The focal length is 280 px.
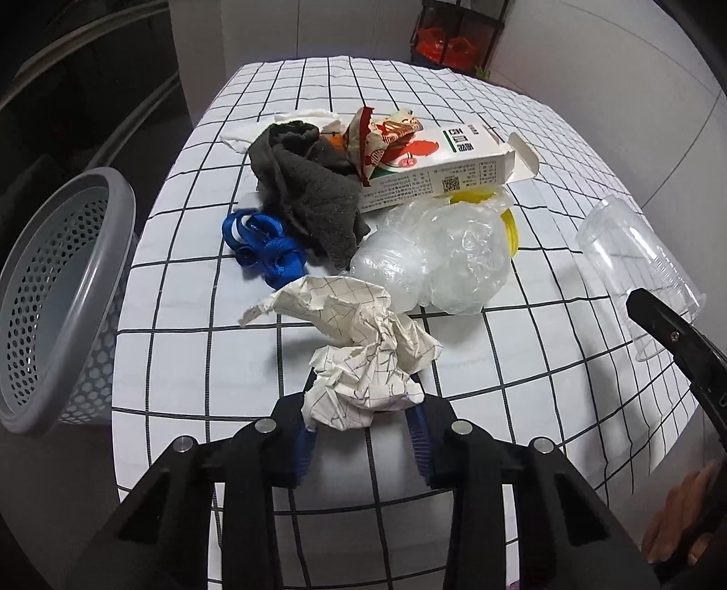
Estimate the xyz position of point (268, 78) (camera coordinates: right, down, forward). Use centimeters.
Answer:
(-14.2, -33.4, 29.2)

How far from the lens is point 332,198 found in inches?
5.11

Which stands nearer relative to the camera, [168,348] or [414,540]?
[414,540]

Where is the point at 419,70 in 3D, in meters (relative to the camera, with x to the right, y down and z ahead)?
(0.101, -0.431, 0.370)

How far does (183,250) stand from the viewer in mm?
151

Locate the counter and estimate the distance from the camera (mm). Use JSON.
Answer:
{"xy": [191, 372], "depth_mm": 121}

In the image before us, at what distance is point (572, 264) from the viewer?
0.618 feet

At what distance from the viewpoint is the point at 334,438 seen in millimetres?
119

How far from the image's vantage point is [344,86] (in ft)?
0.937

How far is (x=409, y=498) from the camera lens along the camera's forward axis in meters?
0.108

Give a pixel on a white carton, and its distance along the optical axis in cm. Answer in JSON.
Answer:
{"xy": [445, 168], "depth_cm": 14.4}

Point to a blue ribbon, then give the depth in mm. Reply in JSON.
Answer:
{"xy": [264, 248], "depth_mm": 137}

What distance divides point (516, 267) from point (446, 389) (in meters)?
0.106

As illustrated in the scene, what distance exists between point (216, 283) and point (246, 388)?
2.51 inches

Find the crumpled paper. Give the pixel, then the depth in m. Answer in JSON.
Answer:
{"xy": [364, 354], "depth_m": 0.095}

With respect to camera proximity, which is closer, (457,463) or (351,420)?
(457,463)

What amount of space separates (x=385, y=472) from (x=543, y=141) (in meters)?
0.464

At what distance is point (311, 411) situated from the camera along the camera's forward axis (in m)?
0.085

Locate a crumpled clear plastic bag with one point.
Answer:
(436,259)

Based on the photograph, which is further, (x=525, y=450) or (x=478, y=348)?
(x=478, y=348)

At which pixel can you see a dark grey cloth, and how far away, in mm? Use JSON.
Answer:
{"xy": [309, 191], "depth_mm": 131}

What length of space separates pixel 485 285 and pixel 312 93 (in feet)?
1.043

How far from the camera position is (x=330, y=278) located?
109 mm
